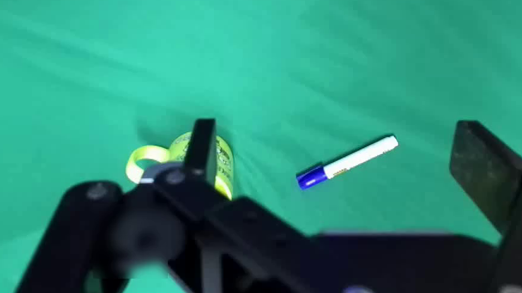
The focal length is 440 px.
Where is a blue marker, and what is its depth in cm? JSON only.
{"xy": [322, 172], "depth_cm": 55.1}
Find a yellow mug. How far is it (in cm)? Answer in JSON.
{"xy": [147, 152], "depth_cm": 51.8}
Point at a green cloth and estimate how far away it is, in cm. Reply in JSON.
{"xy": [109, 3], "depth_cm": 49.3}
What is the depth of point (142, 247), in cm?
11.4
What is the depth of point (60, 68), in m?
0.515
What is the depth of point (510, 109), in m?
0.541
